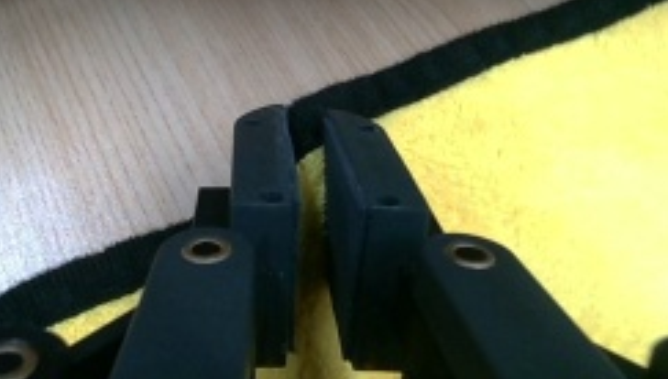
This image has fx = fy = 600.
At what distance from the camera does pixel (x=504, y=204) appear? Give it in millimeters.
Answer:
123 millimeters.
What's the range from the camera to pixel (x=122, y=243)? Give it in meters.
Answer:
0.111 meters.
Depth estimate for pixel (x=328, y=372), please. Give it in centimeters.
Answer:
8.8 centimeters.
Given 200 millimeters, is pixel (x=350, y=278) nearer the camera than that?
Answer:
Yep.
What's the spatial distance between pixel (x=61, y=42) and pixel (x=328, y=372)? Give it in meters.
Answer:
0.093 meters.
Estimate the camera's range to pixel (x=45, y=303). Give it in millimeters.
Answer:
104 millimeters.
